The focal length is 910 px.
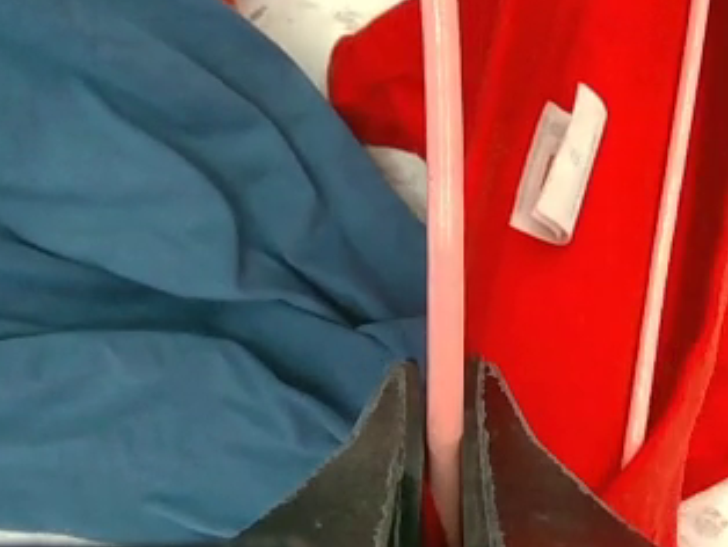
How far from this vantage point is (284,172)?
0.445m

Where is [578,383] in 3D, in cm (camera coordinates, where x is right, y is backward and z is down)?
(4.0, -16.6, 2.0)

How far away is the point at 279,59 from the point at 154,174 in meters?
0.080

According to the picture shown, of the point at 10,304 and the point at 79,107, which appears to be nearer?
the point at 79,107

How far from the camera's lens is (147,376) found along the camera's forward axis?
45.5 centimetres

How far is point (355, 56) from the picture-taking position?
46.0 cm

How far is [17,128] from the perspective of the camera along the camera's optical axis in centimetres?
41.5

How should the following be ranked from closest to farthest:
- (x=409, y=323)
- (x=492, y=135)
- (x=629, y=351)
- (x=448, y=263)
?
(x=448, y=263) → (x=492, y=135) → (x=629, y=351) → (x=409, y=323)

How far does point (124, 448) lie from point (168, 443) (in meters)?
0.024

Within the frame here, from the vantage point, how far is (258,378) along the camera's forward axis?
43.6 cm

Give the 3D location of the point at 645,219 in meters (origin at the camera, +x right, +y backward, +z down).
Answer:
(0.057, -0.178, -0.011)

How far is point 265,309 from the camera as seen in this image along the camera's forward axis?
0.450 meters

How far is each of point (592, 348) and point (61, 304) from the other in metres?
0.348

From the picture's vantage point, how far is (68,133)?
1.379 ft

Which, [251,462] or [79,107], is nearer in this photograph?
[79,107]

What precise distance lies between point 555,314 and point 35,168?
0.324 meters

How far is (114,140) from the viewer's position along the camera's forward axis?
0.424m

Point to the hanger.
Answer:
(439, 130)
